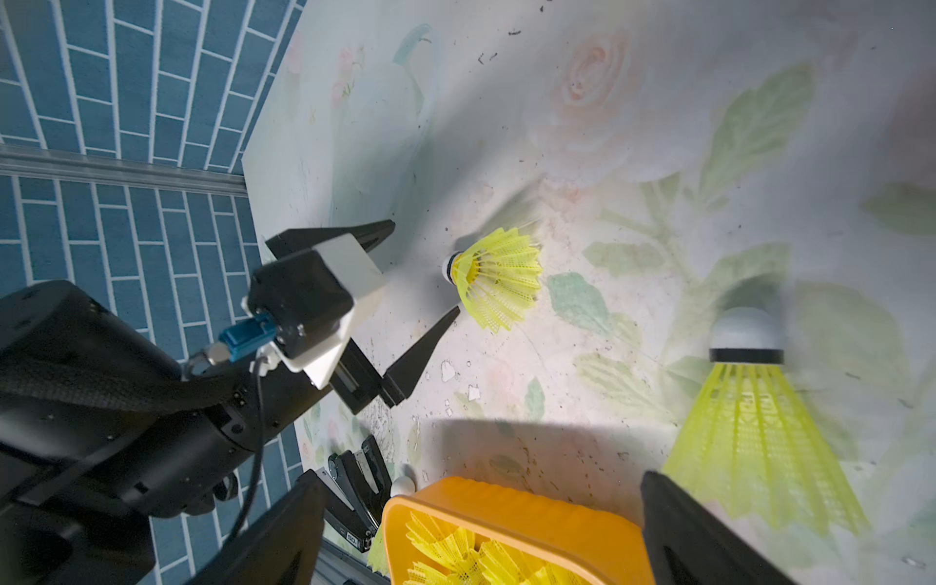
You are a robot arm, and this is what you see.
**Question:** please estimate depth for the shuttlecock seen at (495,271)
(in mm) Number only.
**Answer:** 259

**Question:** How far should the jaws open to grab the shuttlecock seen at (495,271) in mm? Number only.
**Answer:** 72

